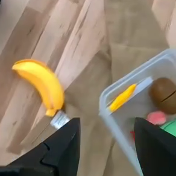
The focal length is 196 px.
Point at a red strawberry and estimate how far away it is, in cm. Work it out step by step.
Pixel: (157, 117)
Opposite edges: (146, 118), (166, 118)
Span in the image = 166 - 146 = 20 px
Real span ≈ 3.4 cm
Distance = focal length × real span / span in the image = 196 × 3.4 / 20 = 33.3 cm
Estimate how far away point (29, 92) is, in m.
0.307
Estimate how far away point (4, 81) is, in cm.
30.0
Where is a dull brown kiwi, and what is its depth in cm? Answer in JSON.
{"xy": [167, 94], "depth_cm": 32.2}
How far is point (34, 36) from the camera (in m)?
0.328
